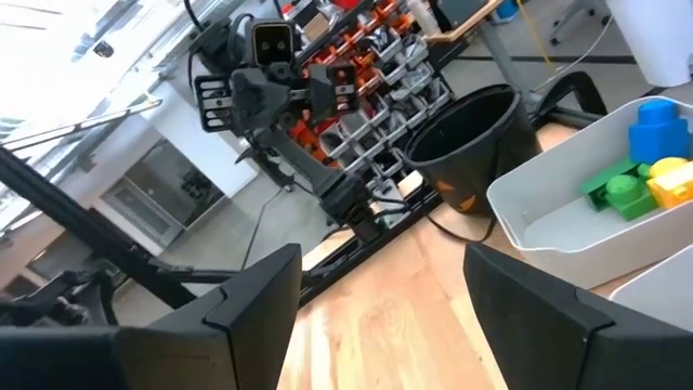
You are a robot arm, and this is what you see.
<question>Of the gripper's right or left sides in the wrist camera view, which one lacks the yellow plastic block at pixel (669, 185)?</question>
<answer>left</answer>
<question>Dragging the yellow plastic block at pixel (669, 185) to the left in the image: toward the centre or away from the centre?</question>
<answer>toward the centre</answer>
